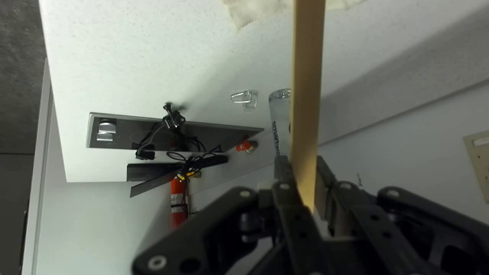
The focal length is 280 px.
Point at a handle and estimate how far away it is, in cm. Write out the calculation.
Position in the image: (307, 88)
Edges: (291, 105), (319, 107)
Size in the image = sqrt((319 - 291)**2 + (107 - 105)**2) = 28 px
Real size ~ 1.4 cm
Depth = focal length * real size / size in the image = 280 * 1.4 / 28 = 14.0 cm
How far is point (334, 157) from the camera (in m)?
0.734
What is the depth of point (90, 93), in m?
0.601
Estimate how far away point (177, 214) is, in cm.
160.5
